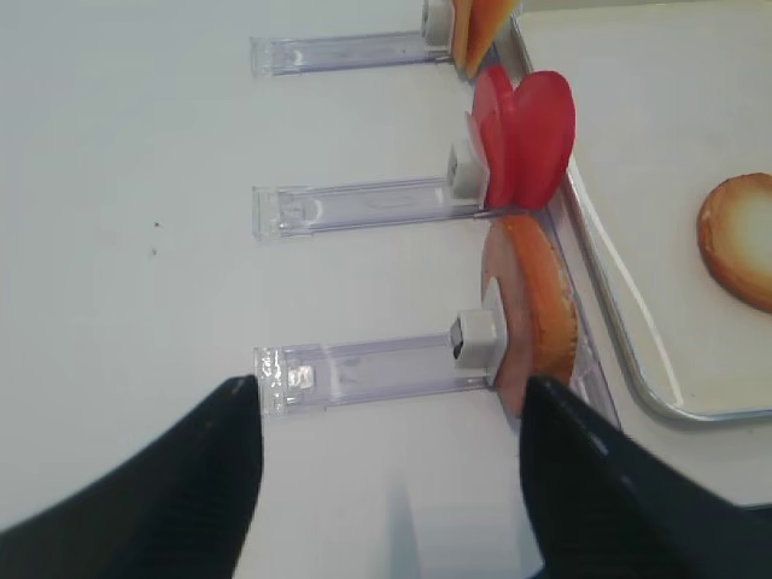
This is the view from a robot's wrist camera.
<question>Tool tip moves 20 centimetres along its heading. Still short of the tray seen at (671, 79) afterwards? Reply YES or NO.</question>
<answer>YES</answer>
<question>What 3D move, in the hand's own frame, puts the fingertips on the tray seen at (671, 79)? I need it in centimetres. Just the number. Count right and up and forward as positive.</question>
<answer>[21.6, 3.5, 36.3]</answer>
